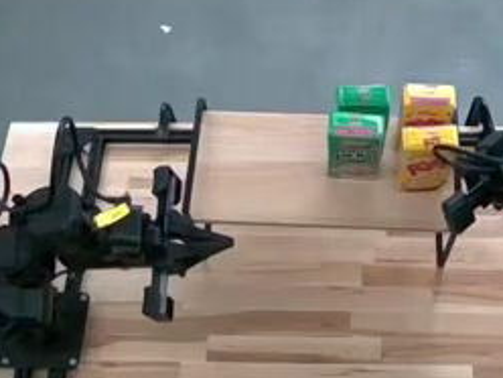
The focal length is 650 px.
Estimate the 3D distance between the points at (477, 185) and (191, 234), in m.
0.384
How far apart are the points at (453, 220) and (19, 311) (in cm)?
60.5
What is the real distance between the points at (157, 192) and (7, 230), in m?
0.188
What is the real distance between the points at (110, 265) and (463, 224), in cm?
45.4
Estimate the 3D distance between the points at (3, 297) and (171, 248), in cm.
31.5
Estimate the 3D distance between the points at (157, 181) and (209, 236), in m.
0.090
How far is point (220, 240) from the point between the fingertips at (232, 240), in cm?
1.5
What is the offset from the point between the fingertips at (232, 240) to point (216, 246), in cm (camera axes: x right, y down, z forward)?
-1.8, 0.7, -0.8
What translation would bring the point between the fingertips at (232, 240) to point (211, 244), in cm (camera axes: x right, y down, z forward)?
-2.3, 0.5, -0.7
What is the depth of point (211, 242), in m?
0.757
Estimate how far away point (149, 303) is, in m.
0.725
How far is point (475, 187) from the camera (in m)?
0.867
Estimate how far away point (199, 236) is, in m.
0.758
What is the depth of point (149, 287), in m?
0.730
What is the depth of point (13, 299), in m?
0.888
